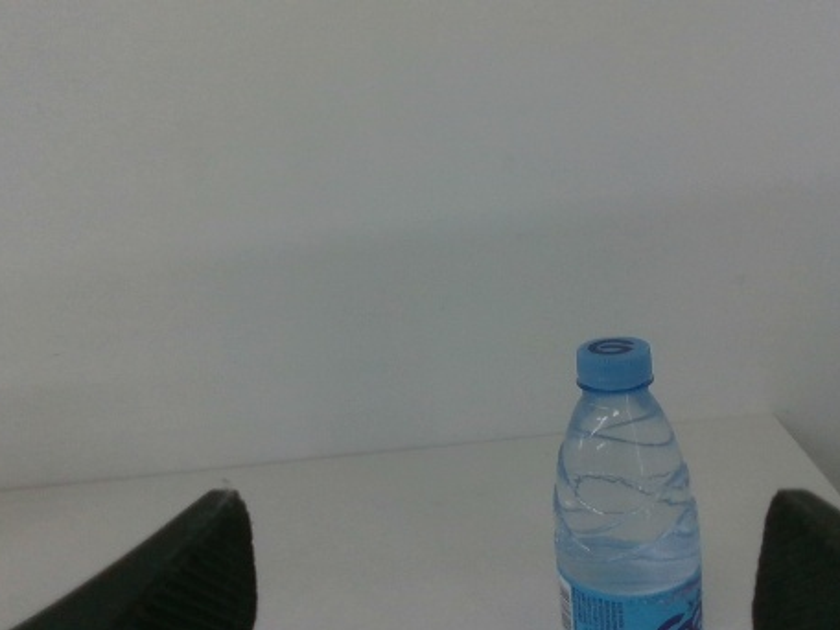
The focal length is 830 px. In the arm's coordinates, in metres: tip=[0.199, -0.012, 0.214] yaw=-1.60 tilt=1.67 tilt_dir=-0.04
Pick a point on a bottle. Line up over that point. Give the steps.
Bottle: at (623, 503)
Going straight down, the gripper lands: below the picture
Gap right in the picture ≈ 0.050 m
Gap up in the picture ≈ 0.216 m
Picture right, in the arm's axes = (cos(yaw), sin(yaw)) = (cos(-1.60), sin(-1.60)) = (-0.029, -1.000)
Picture up, in the arm's axes = (-sin(yaw), cos(yaw)) = (1.000, -0.029)
Move = gap right · picture right + gap up · picture up = 0.050 · (-0.029, -1.000) + 0.216 · (1.000, -0.029) = (0.215, -0.056) m
Goal = tip + move = (0.199, -0.012) + (0.215, -0.056) = (0.414, -0.068) m
Length of the move = √(0.215² + (-0.056)²) = 0.222 m
Already lined up (within 0.02 m)? 0.222 ≥ 0.02, so no
